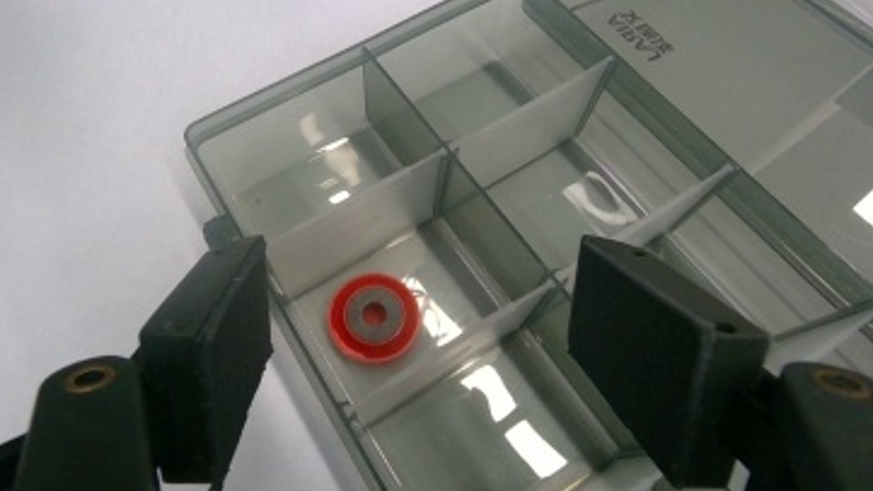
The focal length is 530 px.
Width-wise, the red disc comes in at 0.028 metres.
